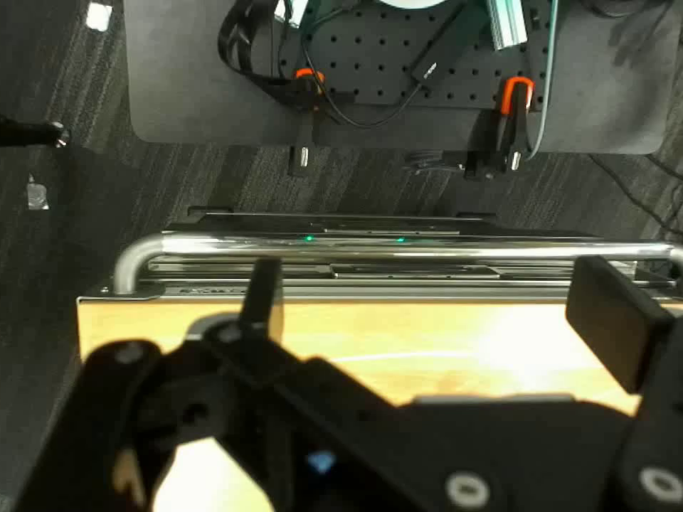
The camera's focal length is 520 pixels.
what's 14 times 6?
84

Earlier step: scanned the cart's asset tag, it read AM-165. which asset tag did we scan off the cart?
AM-165

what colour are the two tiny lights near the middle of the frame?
They're green.

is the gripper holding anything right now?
No, the jaws are open with nothing between them.

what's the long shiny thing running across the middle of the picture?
A metal bar

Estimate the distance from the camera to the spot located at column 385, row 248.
Around 22.1 inches

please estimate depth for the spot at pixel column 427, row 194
Around 54.7 inches

